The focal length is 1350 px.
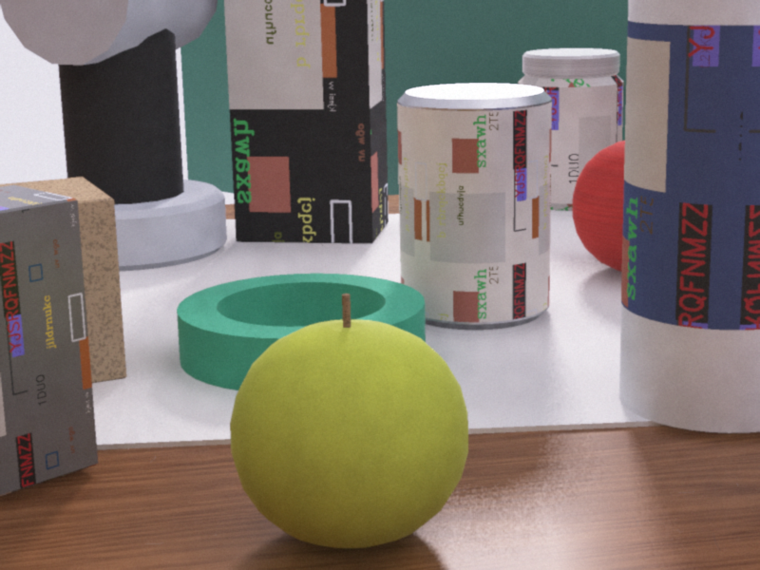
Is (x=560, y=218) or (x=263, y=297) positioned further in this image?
(x=560, y=218)

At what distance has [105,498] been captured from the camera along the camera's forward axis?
46.2 cm

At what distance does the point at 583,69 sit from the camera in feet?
2.916

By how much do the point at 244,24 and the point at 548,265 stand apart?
0.873 feet

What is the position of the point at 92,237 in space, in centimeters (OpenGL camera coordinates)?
(-12.0, 2.0, -56.2)

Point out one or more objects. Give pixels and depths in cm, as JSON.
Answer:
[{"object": "can", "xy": [476, 202], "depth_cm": 62.3}]

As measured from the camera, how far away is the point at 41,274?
45.6cm

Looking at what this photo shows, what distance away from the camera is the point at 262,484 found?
398 mm

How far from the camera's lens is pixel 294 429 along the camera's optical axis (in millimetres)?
388

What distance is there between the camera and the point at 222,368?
0.564 m

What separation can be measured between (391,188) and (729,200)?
502.6 centimetres

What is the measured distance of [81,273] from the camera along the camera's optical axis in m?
0.467

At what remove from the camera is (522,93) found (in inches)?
24.87

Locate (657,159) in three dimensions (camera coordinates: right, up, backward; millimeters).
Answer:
(102, 46, -493)

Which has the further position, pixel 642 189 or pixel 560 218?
pixel 560 218

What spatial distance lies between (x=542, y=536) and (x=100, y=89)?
446 millimetres

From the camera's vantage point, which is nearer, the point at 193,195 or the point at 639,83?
the point at 639,83

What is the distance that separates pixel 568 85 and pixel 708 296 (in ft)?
1.379
